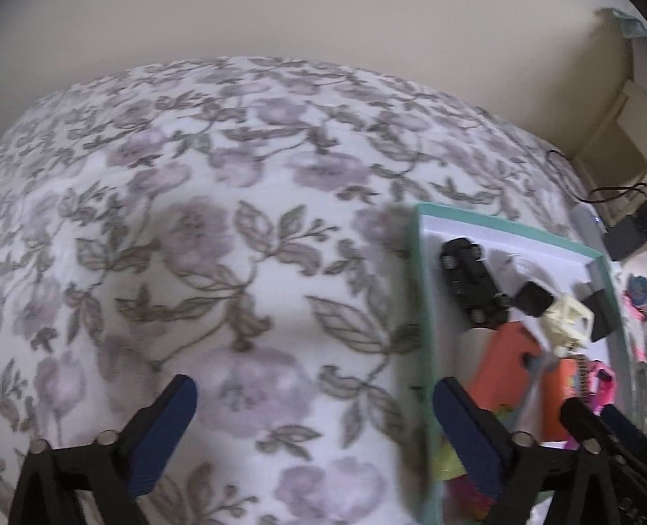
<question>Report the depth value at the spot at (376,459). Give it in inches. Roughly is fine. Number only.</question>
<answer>5</answer>
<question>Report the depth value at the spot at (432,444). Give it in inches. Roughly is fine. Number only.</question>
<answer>5</answer>
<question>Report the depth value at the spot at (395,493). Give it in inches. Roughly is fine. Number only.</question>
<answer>5</answer>
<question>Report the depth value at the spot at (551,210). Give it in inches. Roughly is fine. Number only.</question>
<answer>11</answer>
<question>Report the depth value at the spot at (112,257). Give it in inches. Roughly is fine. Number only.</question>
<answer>7</answer>
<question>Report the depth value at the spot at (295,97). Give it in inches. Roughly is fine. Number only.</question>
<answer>12</answer>
